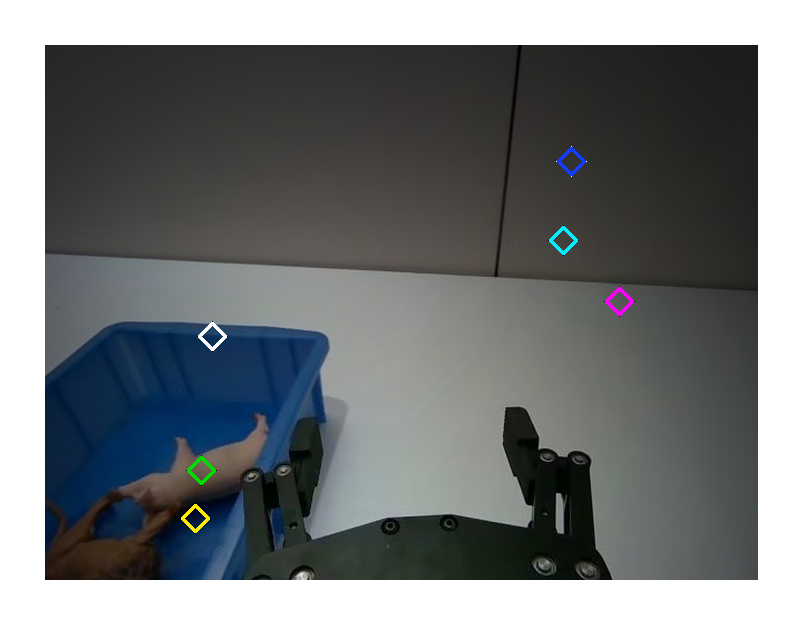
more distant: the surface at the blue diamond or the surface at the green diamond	the surface at the blue diamond
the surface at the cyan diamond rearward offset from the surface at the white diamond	18.8 centimeters
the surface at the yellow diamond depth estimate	27.5 centimeters
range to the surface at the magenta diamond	49.1 centimeters
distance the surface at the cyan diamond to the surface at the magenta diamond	9.5 centimeters
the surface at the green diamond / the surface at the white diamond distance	10.1 centimeters
